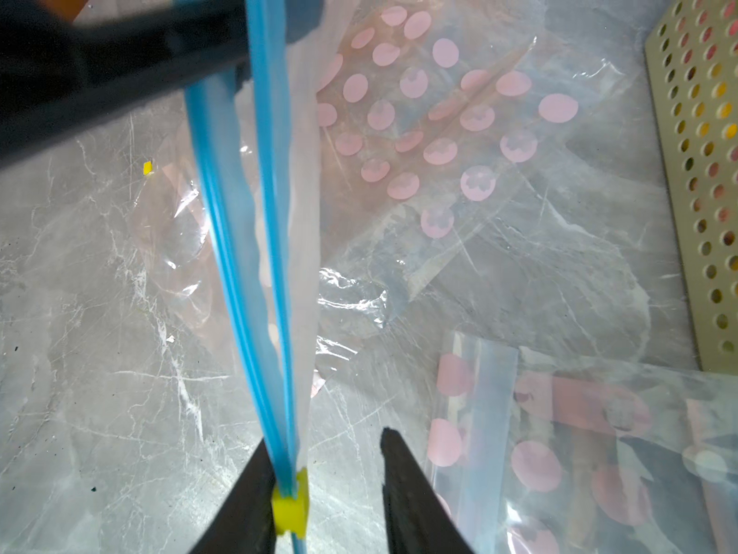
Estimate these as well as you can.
Euclidean the point at (575, 298)–the point at (169, 316) (m): 0.332
which nearer the point at (575, 17) or the point at (352, 388): point at (352, 388)
depth to the point at (169, 316) (m): 0.263
depth at the point at (575, 298) (m): 0.248
measured depth of the point at (336, 278) (m): 0.262
distance camera to the point at (166, 396) (m): 0.244
the point at (196, 411) depth (from camera) (m): 0.240
3D distance between the point at (196, 411) and the point at (336, 278) (m): 0.153
